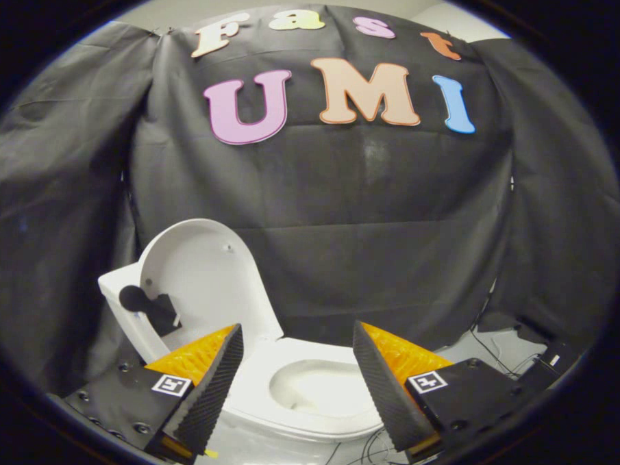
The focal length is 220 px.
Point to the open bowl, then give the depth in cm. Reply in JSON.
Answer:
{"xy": [314, 390], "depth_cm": 41.8}

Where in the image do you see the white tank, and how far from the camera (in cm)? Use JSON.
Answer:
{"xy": [122, 292], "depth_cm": 20.8}

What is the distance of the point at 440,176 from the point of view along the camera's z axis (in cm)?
68.7

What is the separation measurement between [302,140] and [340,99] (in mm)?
198

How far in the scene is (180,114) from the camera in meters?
0.603

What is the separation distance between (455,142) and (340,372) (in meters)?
0.931

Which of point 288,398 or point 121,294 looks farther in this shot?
point 288,398

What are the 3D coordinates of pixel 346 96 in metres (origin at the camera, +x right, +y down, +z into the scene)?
(0.117, -0.491, 0.574)

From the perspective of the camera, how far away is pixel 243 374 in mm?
407

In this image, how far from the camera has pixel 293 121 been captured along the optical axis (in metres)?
0.622

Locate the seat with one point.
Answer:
(263,390)

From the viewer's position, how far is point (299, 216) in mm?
720

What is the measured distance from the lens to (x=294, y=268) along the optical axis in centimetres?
75.1

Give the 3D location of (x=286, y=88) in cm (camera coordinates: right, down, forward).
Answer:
(-6.9, -53.1, 57.5)

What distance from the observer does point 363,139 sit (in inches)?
25.34

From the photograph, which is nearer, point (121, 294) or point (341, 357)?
point (121, 294)

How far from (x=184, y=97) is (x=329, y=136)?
572mm

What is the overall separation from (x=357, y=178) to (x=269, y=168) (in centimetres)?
28.1

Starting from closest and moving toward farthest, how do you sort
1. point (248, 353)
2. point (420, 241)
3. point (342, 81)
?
point (248, 353)
point (342, 81)
point (420, 241)

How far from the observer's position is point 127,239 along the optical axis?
57.5cm
